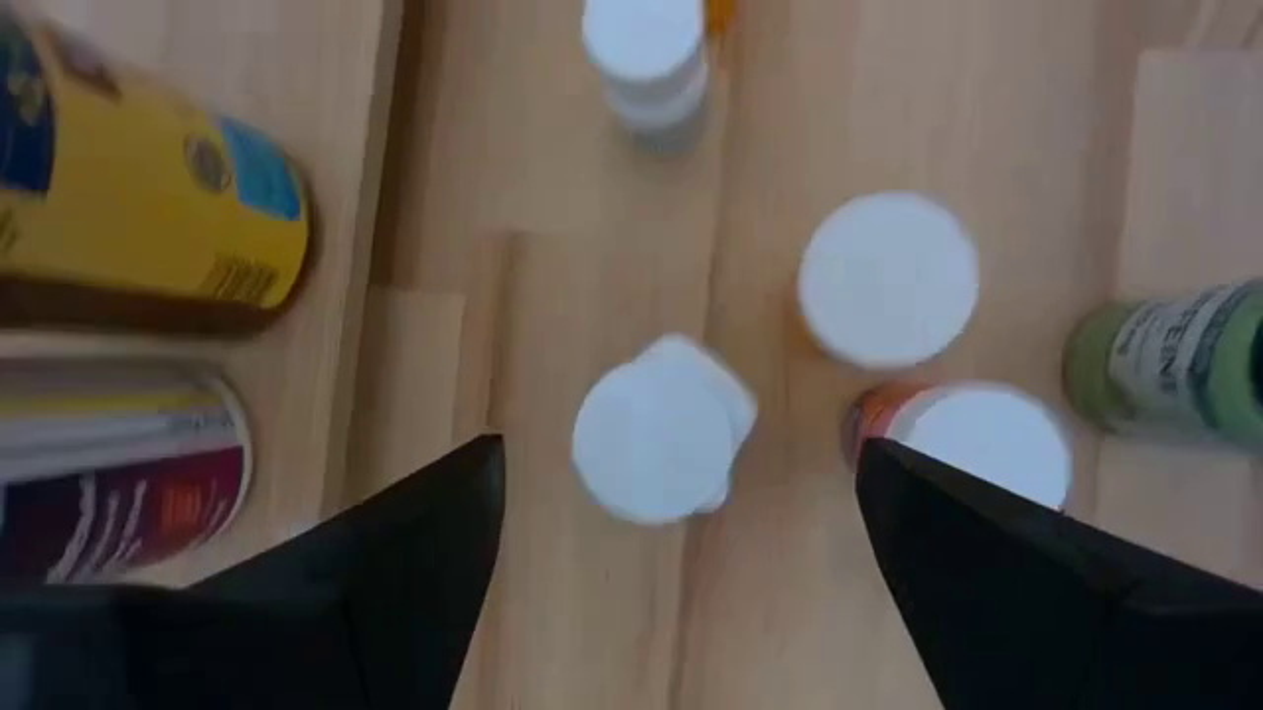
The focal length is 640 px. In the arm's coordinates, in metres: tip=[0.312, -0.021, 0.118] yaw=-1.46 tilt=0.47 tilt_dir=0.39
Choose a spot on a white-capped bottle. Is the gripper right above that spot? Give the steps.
White-capped bottle: at (662, 428)
Spot straight below the gripper: (705, 458)
Gap right in the picture ≈ -0.010 m
Gap up in the picture ≈ 0.007 m
Picture right, in the arm's axes = (cos(yaw), sin(yaw)) = (cos(-1.46), sin(-1.46)) = (0.111, -0.994)
Picture up, in the arm's axes = (-sin(yaw), cos(yaw)) = (0.994, 0.111)
Move = gap right * picture right + gap up * picture up = -0.010 * (0.111, -0.994) + 0.007 * (0.994, 0.111) = (0.006, 0.011) m
New position = tip + move = (0.312, -0.021) + (0.006, 0.011) = (0.318, -0.010) m
Length of the move = sqrt(0.006^2 + 0.011^2) = 0.013 m
Lined up (within 0.02 m)? 0.013 < 0.02, so yes
